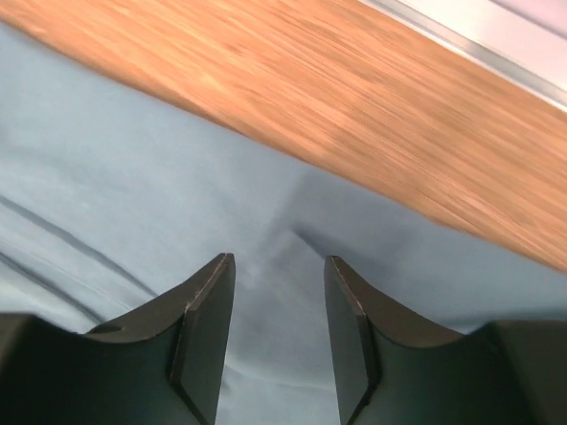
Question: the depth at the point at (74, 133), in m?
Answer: Approximately 0.218 metres.

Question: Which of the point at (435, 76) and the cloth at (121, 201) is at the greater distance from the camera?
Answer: The cloth at (121, 201).

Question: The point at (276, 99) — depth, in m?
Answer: Approximately 0.197 metres.

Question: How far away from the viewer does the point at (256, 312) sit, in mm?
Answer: Approximately 195 millimetres.

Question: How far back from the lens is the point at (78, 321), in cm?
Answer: Approximately 21.5 centimetres.

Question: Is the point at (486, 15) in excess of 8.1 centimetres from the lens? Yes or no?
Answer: Yes.

